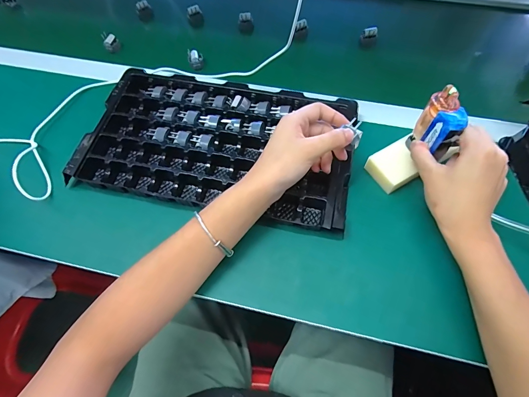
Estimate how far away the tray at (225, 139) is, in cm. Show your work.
Edges: (79, 141), (348, 190)
Real size ≈ 38.1 cm
Size in the image = √((348 - 79)² + (190 - 141)²) = 273 px
Focal length ≈ 300 px
Distance = focal length × real size / size in the image = 300 × 38.1 / 273 = 41.9 cm
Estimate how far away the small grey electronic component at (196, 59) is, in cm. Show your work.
Edges: (195, 49), (195, 70)
Real size ≈ 3.6 cm
Size in the image = 70 - 49 = 21 px
Distance = focal length × real size / size in the image = 300 × 3.6 / 21 = 51.4 cm
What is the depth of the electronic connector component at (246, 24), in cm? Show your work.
Edges: (246, 11), (246, 34)
Real size ≈ 4.4 cm
Size in the image = 34 - 11 = 23 px
Distance = focal length × real size / size in the image = 300 × 4.4 / 23 = 57.4 cm
